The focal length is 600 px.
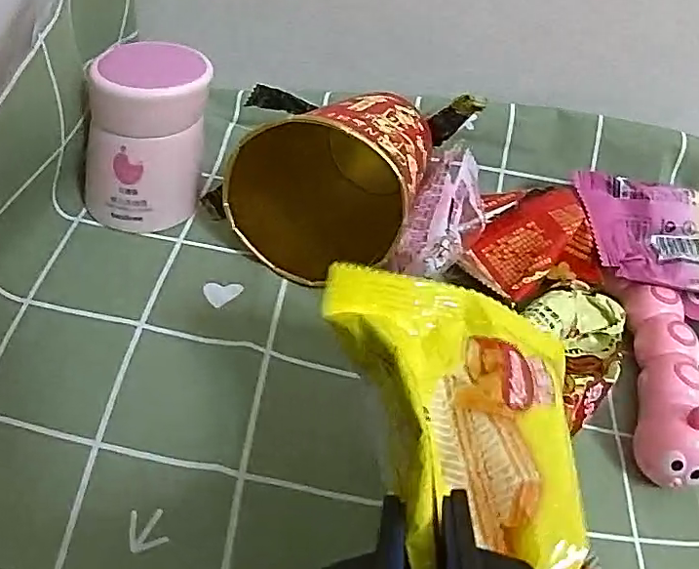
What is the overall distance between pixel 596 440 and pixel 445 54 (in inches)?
8.17

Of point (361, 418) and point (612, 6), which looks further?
point (612, 6)

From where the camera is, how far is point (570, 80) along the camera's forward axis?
11.76 inches

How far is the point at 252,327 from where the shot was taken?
222 mm

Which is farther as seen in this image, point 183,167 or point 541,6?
point 541,6

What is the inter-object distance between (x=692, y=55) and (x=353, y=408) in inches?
10.34

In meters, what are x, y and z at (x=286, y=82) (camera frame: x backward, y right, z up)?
(-0.318, -0.037, 0.112)

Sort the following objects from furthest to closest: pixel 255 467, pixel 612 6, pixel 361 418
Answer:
1. pixel 612 6
2. pixel 361 418
3. pixel 255 467

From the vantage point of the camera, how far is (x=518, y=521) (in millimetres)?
123

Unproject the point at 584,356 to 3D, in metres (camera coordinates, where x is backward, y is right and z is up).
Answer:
(-0.228, 0.095, -0.028)

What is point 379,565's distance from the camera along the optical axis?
8.8 centimetres

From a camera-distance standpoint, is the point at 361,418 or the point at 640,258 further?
the point at 640,258

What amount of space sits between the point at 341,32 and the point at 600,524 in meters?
0.26

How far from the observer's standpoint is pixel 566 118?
304mm

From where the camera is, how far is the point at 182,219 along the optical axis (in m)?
0.25

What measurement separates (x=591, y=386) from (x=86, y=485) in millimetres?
182

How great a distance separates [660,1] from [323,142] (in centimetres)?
19.1

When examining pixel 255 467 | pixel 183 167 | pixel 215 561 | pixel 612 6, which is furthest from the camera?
pixel 612 6

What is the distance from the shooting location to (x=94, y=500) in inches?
6.25

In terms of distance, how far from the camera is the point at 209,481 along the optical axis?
0.567 ft

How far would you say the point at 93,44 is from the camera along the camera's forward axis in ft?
0.78

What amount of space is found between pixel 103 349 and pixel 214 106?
0.551ft

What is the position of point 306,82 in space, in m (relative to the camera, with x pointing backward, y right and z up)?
(-0.318, -0.025, 0.112)
